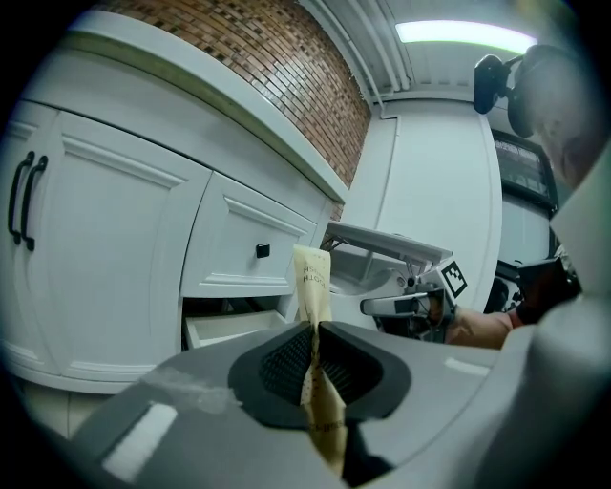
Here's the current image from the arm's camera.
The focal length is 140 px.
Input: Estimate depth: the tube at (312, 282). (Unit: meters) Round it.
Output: 0.11 m.
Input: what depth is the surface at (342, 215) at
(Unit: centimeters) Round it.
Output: 132 cm.
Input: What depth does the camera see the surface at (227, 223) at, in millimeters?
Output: 236 mm.
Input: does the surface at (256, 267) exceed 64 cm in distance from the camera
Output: Nope.
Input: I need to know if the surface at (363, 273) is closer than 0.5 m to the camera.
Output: Nope.
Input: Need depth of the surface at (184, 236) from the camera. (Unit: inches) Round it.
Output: 7 in.
